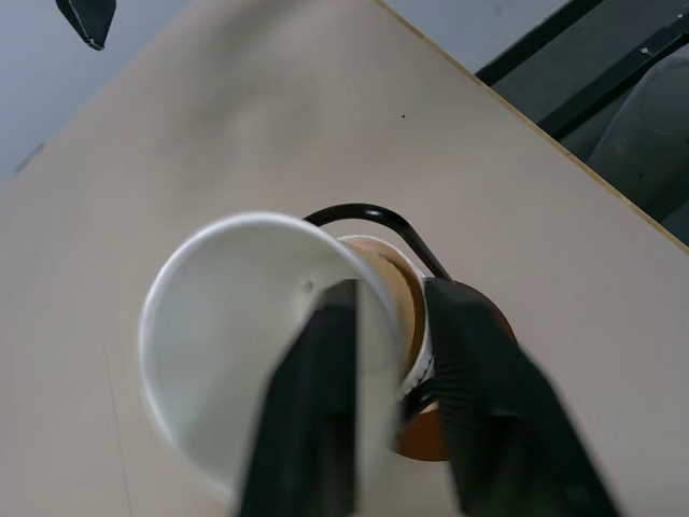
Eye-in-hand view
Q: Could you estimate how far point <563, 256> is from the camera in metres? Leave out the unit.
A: 0.240
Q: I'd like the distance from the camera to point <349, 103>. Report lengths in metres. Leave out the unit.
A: 0.349
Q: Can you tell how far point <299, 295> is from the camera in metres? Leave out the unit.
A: 0.132
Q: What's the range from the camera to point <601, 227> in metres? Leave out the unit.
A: 0.236
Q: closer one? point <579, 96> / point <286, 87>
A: point <286, 87>
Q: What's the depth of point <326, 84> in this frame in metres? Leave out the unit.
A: 0.368
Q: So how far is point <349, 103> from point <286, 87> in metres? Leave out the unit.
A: 0.076
